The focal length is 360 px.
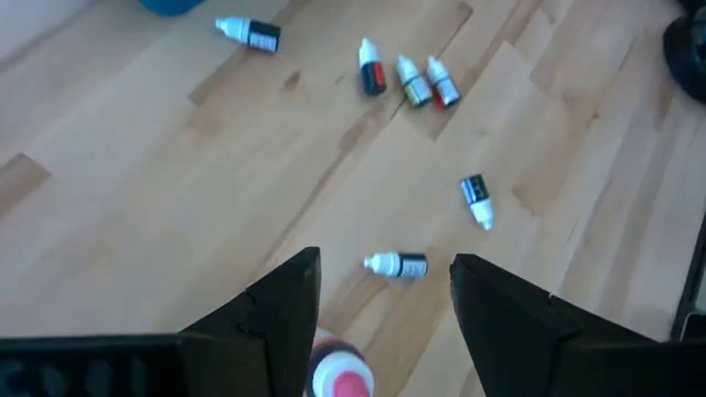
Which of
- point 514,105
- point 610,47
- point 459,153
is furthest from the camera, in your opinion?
point 610,47

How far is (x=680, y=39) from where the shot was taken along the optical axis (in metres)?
0.45

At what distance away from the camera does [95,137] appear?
0.24 metres

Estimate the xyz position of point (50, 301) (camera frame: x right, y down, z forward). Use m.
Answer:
(-0.186, 0.061, 0.215)

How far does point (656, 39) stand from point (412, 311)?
1.602 feet

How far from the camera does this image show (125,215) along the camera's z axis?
0.24m

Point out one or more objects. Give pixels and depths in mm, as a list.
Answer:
- red bottle (335, 379): 164 mm

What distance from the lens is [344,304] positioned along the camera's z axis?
0.883 ft

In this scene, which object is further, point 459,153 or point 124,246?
point 459,153

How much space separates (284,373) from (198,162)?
0.22 metres

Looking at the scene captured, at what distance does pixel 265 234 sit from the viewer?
26.2cm

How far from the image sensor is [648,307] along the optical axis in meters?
0.36

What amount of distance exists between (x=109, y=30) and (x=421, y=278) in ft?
0.98

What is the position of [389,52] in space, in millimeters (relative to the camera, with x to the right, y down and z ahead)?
(31, -137, 327)

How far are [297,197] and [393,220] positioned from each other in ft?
0.26

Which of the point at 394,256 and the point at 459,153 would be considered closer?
the point at 394,256

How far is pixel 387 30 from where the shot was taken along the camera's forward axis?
331mm

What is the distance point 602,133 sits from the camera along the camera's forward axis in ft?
1.29
